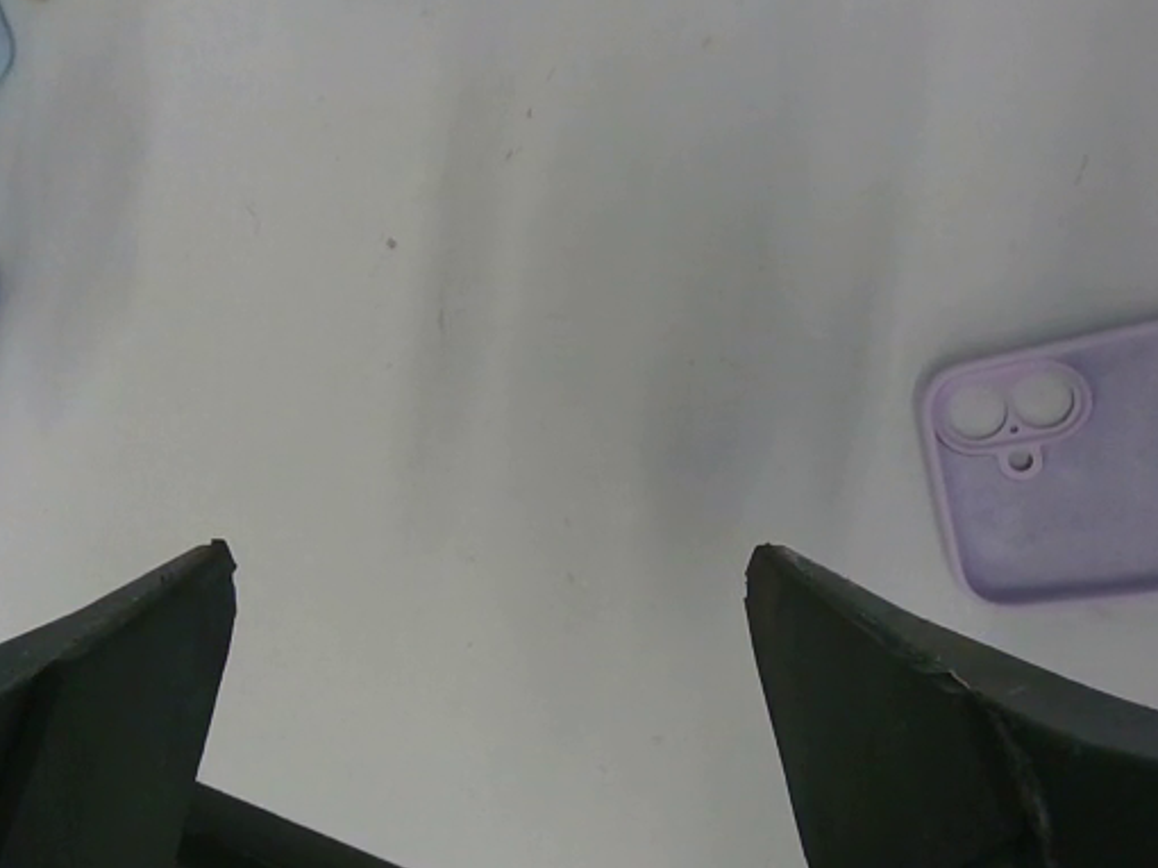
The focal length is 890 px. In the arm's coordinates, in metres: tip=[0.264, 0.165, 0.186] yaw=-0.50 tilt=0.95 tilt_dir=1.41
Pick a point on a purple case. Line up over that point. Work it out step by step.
Purple case: at (1068, 448)
Where the gripper would land: (705, 503)
Error right in the image: about 0.107 m
Error up in the image: about 0.017 m
Image right, in the arm's axes = (cos(yaw), sin(yaw)) = (cos(-0.50), sin(-0.50)) = (0.878, -0.479)
Image up, in the arm's axes = (-sin(yaw), cos(yaw)) = (0.479, 0.878)
Move = error right * image right + error up * image up = 0.107 * (0.878, -0.479) + 0.017 * (0.479, 0.878) = (0.102, -0.036) m
New position = tip + move = (0.264, 0.165) + (0.102, -0.036) = (0.366, 0.129) m
Length of the move = sqrt(0.102^2 + (-0.036)^2) = 0.108 m
Lined up before the move (within 0.02 m)? 0.108 >= 0.02, so no
